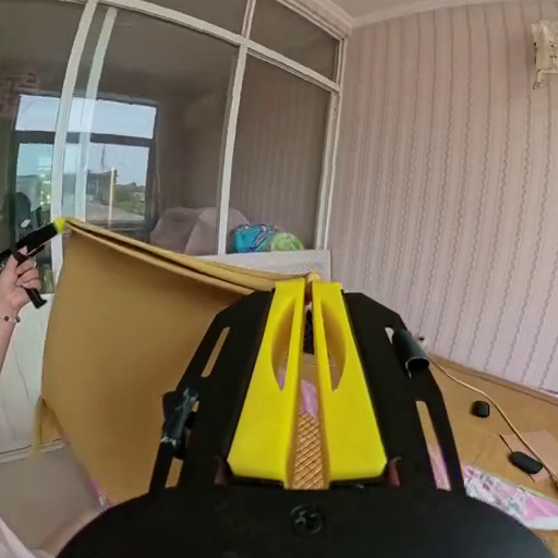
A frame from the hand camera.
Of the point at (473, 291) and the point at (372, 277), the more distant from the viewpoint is the point at (372, 277).
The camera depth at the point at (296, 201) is 2.14 metres.
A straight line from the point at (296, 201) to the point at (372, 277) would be 0.76 metres long.
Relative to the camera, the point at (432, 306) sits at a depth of 1.68 metres.
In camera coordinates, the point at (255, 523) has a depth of 0.04 metres.
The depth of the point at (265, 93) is 1.74 metres.
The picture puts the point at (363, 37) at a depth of 1.85 metres.
